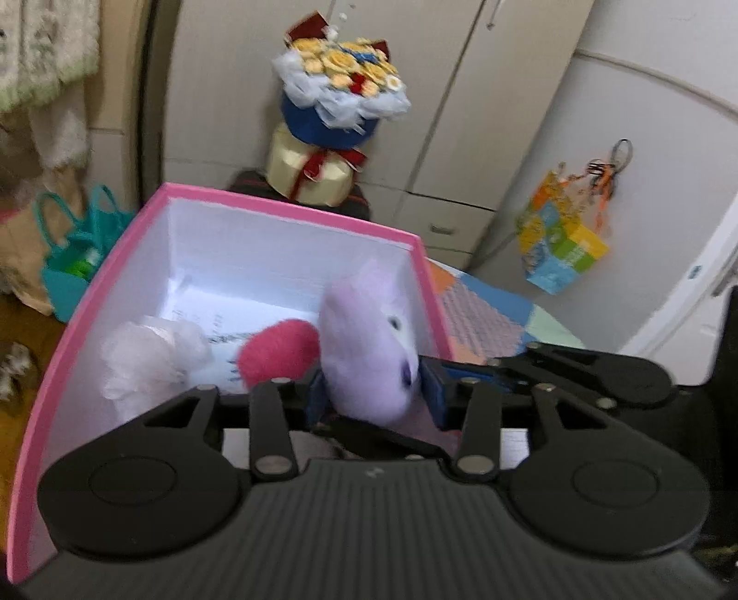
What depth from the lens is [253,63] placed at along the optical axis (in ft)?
2.154

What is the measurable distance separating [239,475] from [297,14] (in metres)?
0.859

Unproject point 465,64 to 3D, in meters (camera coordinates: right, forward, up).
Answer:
(0.247, 0.757, 0.583)

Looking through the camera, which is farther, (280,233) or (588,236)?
(588,236)

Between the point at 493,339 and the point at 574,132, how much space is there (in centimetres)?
80.5

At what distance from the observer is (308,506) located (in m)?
0.049

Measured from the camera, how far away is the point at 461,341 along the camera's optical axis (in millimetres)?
372

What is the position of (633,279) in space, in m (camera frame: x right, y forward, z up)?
(0.582, 0.611, 0.013)

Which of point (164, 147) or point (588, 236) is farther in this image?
point (164, 147)

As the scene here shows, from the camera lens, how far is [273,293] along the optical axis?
301mm

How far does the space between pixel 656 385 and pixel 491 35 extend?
3.081ft

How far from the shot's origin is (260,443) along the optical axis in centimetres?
6.7

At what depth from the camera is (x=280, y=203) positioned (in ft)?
0.806

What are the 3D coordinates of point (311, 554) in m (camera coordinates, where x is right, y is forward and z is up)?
(-0.009, 0.038, -0.039)

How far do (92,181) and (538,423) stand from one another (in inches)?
49.97

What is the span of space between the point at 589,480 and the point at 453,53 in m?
0.946

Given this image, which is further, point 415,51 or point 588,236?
point 415,51

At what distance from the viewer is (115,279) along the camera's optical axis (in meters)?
0.164

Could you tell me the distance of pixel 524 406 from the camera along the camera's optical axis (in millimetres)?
89

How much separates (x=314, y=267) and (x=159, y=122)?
84.0cm

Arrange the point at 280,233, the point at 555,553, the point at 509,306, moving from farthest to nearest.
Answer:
the point at 509,306
the point at 280,233
the point at 555,553

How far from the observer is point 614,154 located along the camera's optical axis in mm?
678

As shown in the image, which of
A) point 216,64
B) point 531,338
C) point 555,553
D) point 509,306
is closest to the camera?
point 555,553
